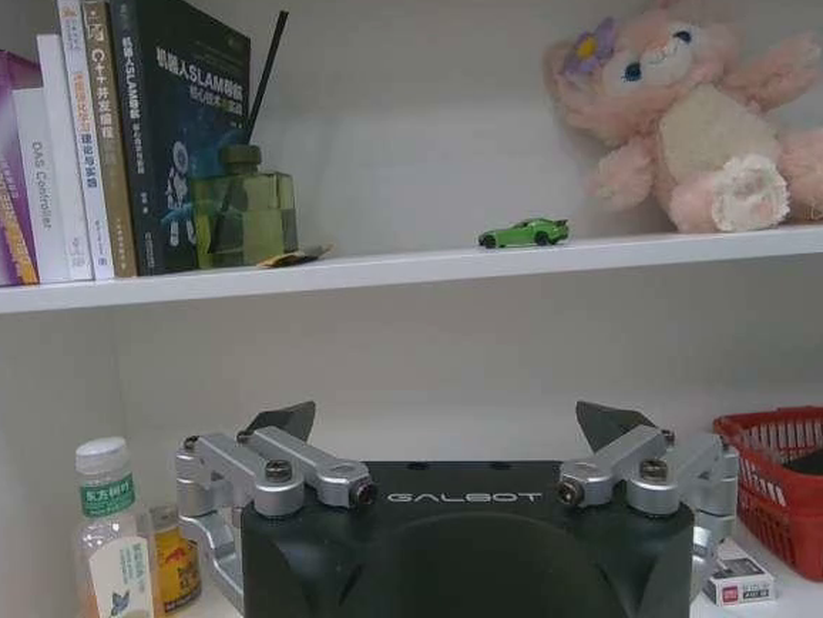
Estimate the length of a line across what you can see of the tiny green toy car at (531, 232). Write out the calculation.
Actual size ≈ 7.8 cm
Endpoints: (480, 235), (568, 230)
Size in pixels = √((568 - 480)² + (235 - 230)²) = 88 px
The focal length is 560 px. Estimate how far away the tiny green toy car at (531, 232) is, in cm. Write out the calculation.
Depth = focal length · actual size / size in pixels = 560 · 7.8 / 88 = 49.6 cm
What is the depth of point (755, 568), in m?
0.531
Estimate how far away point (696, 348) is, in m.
0.678
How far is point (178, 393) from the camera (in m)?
0.689
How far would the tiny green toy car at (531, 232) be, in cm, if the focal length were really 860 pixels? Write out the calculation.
Depth = focal length · actual size / size in pixels = 860 · 7.8 / 88 = 76.2 cm
